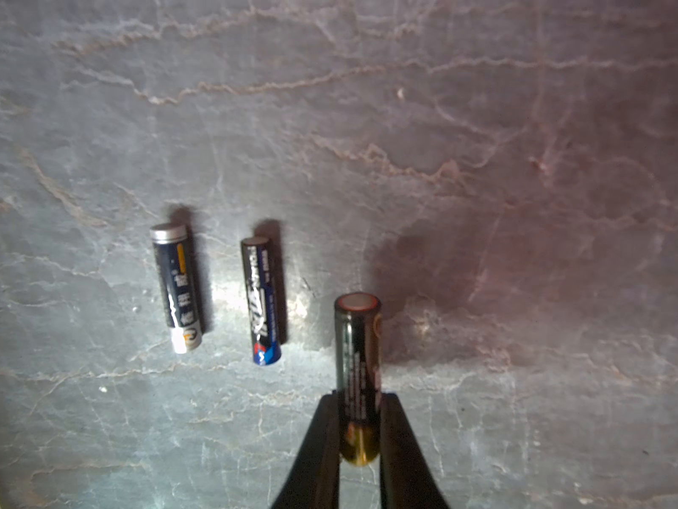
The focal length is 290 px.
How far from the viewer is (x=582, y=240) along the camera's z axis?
0.087m

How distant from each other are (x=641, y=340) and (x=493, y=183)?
79mm

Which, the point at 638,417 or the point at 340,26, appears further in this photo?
the point at 638,417

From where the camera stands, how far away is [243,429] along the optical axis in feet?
0.419

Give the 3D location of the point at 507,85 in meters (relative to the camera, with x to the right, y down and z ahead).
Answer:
(0.047, -0.044, 0.076)

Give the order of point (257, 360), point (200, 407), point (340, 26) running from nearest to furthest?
point (340, 26) < point (257, 360) < point (200, 407)

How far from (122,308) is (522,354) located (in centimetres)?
15.1

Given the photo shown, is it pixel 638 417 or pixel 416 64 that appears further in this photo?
pixel 638 417

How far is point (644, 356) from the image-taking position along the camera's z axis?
0.097m

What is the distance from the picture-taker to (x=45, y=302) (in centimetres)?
11.7

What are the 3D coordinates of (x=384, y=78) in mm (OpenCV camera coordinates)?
(13, -47, 79)

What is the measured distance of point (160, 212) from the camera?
0.327 feet

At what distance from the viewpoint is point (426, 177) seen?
87 millimetres

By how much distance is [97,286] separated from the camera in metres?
0.112

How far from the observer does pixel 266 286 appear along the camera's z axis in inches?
3.74

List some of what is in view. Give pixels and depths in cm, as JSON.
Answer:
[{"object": "silver-capped battery", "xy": [176, 286], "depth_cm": 9.8}, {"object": "blue-tipped battery", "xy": [261, 300], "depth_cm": 9.6}, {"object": "black battery", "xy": [357, 344], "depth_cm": 7.8}]

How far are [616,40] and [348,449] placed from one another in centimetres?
13.0

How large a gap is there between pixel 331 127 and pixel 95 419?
0.154 metres
